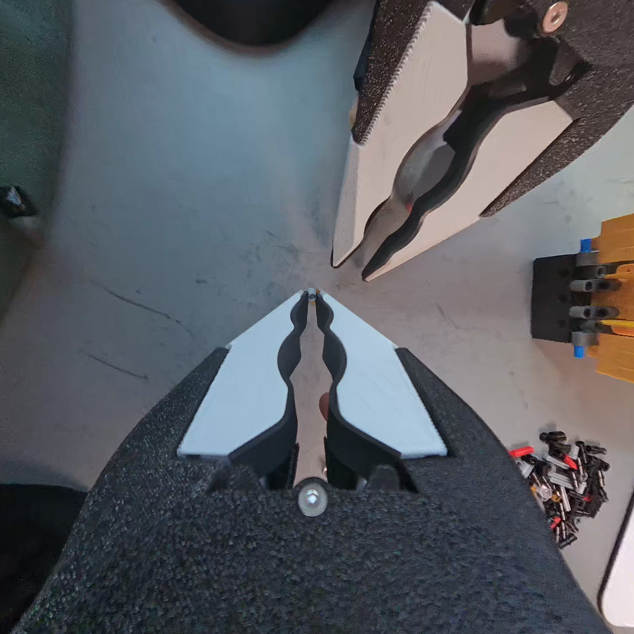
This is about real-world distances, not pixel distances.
- the spot at (23, 74) → the spot at (240, 360) length: 18.2 cm
- est. distance the spot at (373, 177) to the spot at (388, 121): 2.0 cm
- the spot at (23, 74) distance from viewpoint: 13.4 cm
- depth to the spot at (240, 360): 8.9 cm
